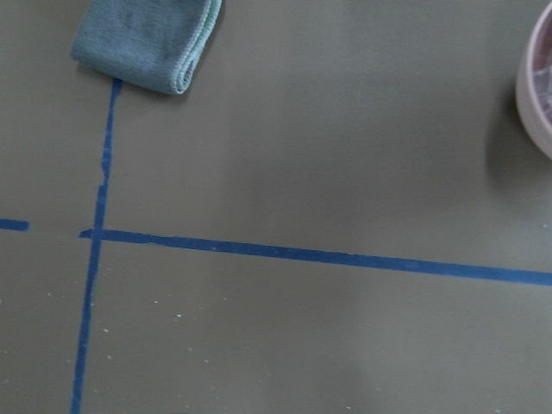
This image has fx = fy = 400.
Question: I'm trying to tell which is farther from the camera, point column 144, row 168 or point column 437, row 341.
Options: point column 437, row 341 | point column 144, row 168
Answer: point column 144, row 168

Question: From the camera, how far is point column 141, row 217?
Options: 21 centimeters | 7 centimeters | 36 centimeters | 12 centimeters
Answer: 36 centimeters

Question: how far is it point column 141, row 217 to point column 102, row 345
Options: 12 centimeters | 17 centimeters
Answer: 12 centimeters

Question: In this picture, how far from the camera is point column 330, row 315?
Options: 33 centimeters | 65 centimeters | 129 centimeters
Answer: 33 centimeters

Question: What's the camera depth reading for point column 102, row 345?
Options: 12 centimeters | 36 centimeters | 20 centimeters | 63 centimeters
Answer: 36 centimeters

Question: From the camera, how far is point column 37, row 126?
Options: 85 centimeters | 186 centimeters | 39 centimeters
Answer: 39 centimeters

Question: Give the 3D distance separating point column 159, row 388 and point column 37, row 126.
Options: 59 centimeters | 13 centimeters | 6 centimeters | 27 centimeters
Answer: 27 centimeters

